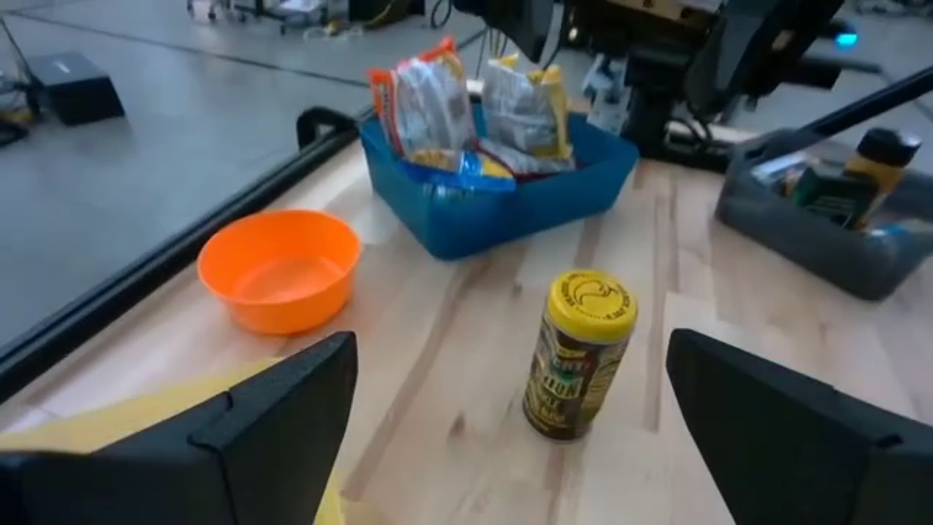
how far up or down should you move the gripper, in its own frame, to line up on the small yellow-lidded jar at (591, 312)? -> 5.1 centimetres down
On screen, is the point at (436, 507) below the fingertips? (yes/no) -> yes
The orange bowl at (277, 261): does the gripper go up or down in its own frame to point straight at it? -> down
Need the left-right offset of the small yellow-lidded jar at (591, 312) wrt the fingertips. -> 5.2 centimetres to the right
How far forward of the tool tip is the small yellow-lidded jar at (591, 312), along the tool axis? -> 12.7 centimetres
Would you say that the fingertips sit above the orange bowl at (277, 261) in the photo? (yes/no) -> no
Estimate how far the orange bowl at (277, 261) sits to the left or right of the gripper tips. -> 18.0 centimetres to the left
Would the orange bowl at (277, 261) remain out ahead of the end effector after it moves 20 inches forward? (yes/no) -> no
